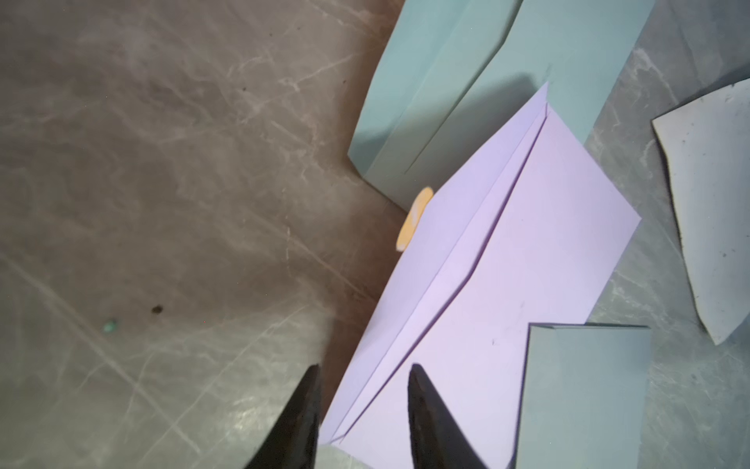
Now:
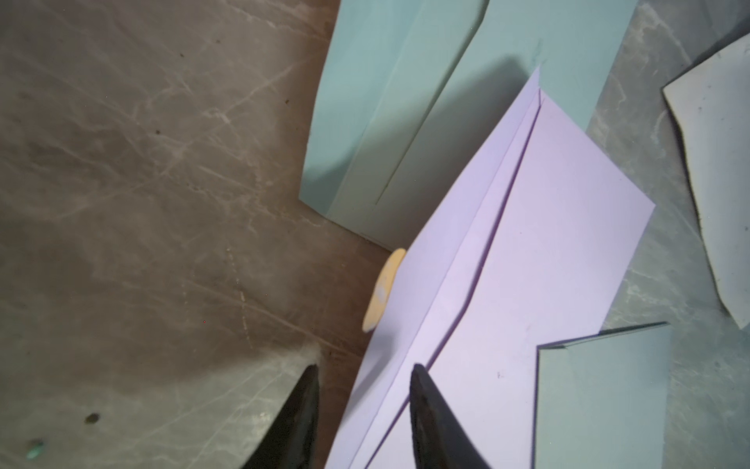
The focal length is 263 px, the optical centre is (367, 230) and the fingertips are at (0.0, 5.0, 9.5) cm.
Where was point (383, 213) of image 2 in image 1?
[409, 183]
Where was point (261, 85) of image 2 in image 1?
[326, 66]
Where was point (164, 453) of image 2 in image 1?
[207, 352]
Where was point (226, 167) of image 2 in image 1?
[291, 125]
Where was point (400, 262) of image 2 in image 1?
[423, 209]
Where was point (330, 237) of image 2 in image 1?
[364, 195]
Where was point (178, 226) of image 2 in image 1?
[247, 165]
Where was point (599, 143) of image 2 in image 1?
[594, 157]
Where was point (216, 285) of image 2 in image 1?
[270, 218]
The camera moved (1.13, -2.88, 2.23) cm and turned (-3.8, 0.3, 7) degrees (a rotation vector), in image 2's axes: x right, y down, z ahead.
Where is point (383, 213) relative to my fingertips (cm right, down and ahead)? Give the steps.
Same point in image 1: (409, 183)
Lens distortion: small
Without the rotation = (409, 183) rotated by (3.8, -0.3, -7) degrees = (401, 160)
Shift in y = 160 − 213 = -53 px
Pixels from centre = 160 − 230 = -70 px
Depth = (focal length × move down − pixels from centre × move ahead) / shift = (263 × (-2.88) − (-70) × 2.23) / (-53) = (-757.44 − (-156.1)) / (-53) = -601.34 / (-53) = 11.3 cm
Right of the camera = (x − centre x) × depth / focal length = (383 − 367) × 11.3 / 263 = 0.7 cm
Down from the camera = (y − centre y) × depth / focal length = (213 − 230) × 11.3 / 263 = -0.7 cm
From the fingertips = (right, down, depth) − fingertips = (0.7, -0.7, 11.3) − (0.0, 5.0, 9.5) = (0.7, -5.7, 1.8) cm
If I closed now, would that point be between the fingertips? no
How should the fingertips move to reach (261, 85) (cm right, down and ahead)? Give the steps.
Same point in image 1: (326, 66)
Lens distortion: small
Without the rotation = (326, 66) rotated by (3.8, -0.3, -7) degrees = (301, 47)
Shift in x = 301 − 261 = 40 px
Pixels from centre = 301 − 367 = -66 px
Depth = (focal length × move right − pixels from centre × move ahead) / shift = (263 × 1.13 − (-66) × 2.23) / 40 = (297.19 − (-147.18)) / 40 = 444.37 / 40 = 11.1 cm
Right of the camera ≈ -4.4 cm
Down from the camera ≈ -5.7 cm
From the fingertips = (right, down, depth) − fingertips = (-4.4, -5.7, 11.1) − (0.0, 5.0, 9.5) = (-4.4, -10.7, 1.6) cm
If I closed now, would that point be between the fingertips? no
